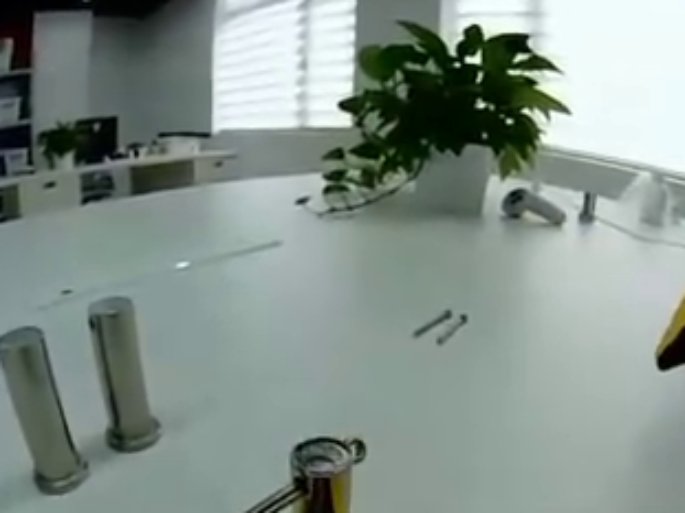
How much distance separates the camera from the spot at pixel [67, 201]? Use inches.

99.3 in.

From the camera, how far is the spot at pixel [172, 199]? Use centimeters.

91.7 cm.

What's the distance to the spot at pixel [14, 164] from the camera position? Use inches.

159.1 in.

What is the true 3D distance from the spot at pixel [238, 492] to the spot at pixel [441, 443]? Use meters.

0.093 m.

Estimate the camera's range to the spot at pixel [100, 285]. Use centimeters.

39.0 cm.

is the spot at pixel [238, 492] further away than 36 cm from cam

No.

